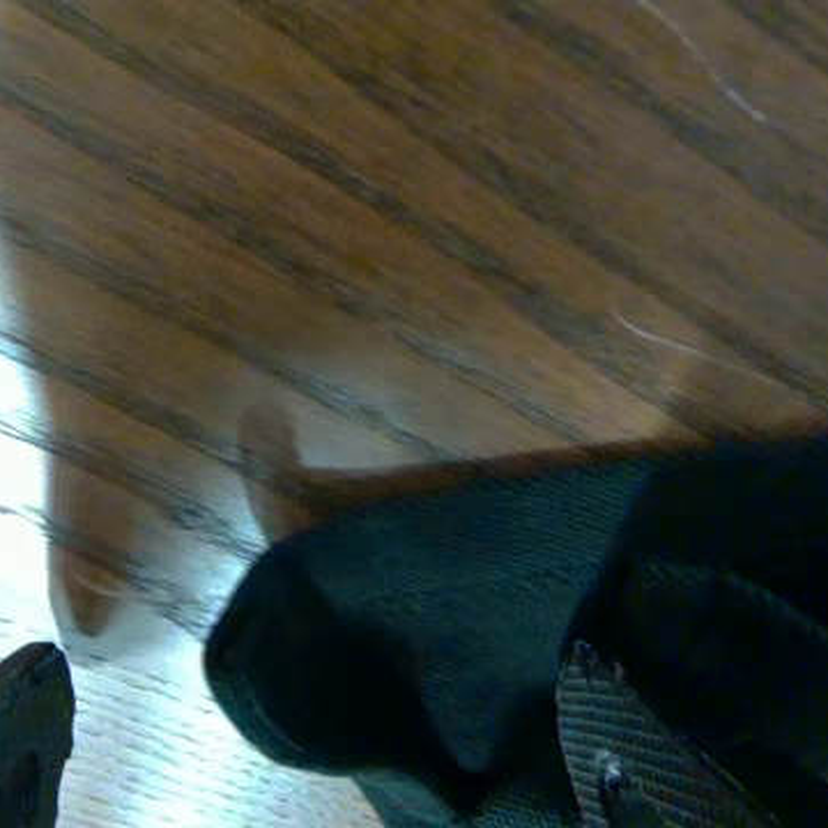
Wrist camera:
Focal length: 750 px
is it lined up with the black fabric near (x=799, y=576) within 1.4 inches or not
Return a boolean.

false

